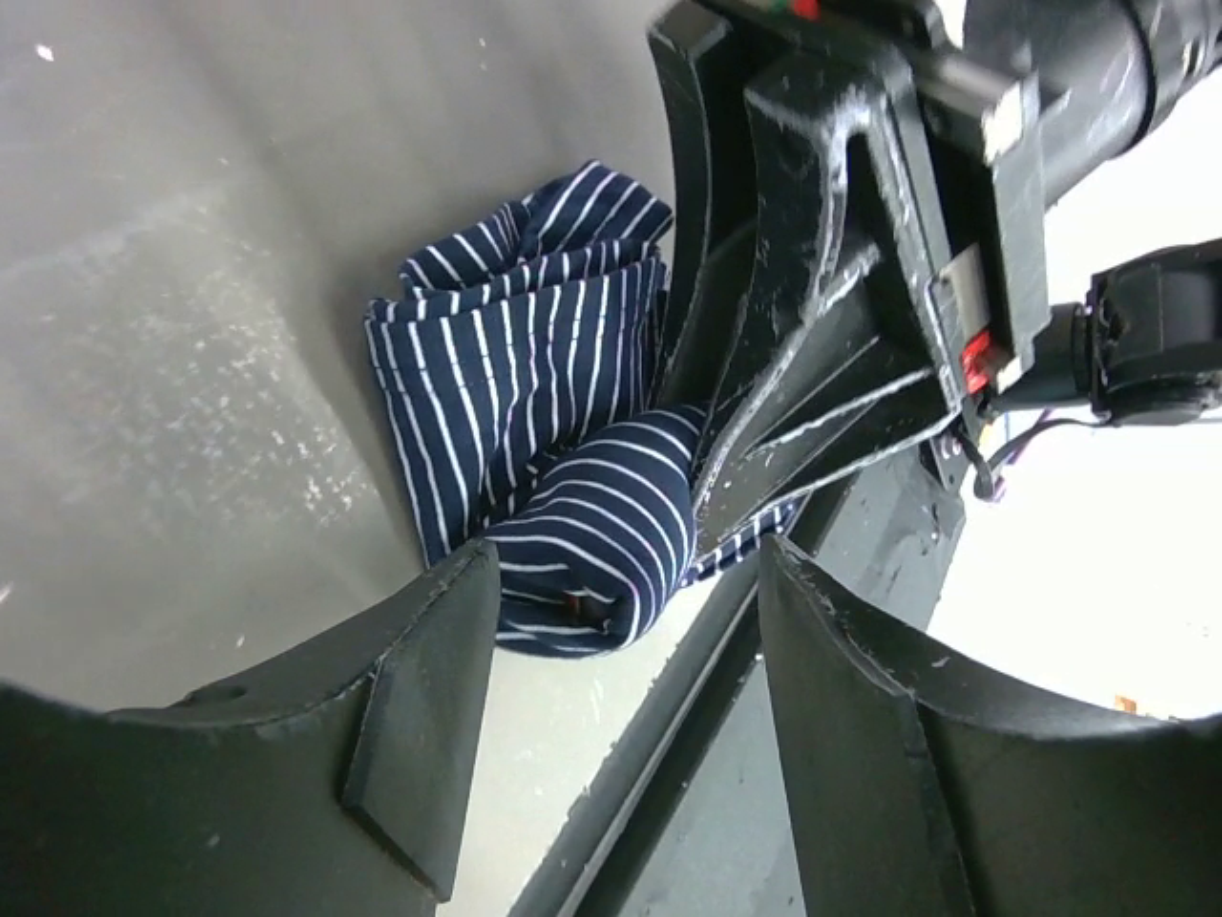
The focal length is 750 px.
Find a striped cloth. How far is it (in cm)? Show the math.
Pixel: (516, 348)
Edge pixels: (482, 222), (646, 632)
Size in the image = √((646 − 482)² + (632 − 222)²) = 442 px
Real size ≈ 10.5 cm
Distance from the camera = focal length × real size / size in the image = 750 × 10.5 / 442 = 17.8 cm
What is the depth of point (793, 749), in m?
0.12
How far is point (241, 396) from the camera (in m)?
0.15
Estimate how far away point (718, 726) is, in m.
0.27
